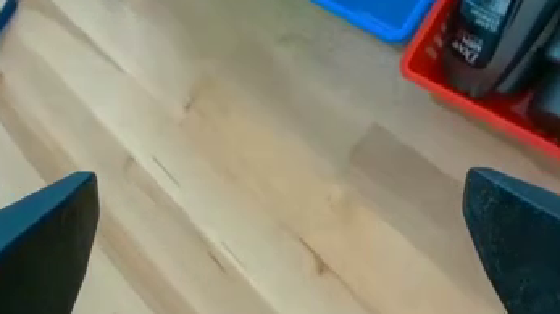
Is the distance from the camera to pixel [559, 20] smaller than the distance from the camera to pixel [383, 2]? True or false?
true
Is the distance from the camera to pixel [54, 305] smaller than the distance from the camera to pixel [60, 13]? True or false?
true
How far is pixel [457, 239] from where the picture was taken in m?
approximately 0.305 m
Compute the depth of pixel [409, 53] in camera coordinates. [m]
approximately 0.269 m
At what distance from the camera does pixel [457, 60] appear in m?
approximately 0.273 m
